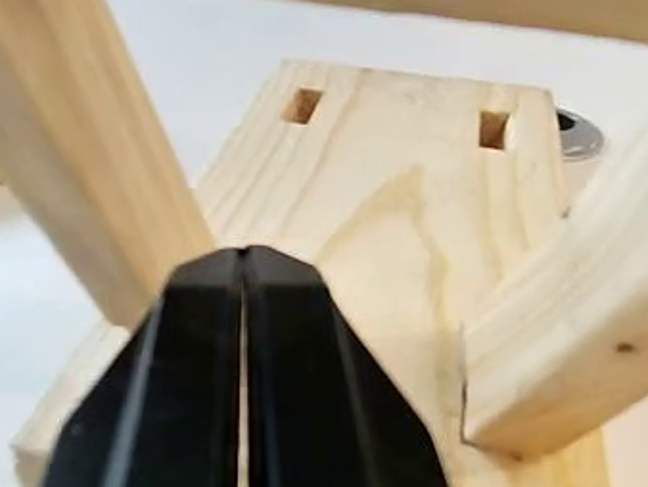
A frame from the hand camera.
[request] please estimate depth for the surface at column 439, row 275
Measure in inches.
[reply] Roughly 6.6 in
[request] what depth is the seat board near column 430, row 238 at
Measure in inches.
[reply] Roughly 7.1 in
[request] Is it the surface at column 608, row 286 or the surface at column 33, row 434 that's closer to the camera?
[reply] The surface at column 608, row 286
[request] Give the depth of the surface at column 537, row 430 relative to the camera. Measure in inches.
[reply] Roughly 4.6 in
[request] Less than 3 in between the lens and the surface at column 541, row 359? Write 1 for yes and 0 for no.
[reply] 0
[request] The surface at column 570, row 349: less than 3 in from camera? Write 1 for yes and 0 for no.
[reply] 0
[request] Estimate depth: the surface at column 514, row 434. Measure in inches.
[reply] Roughly 4.7 in
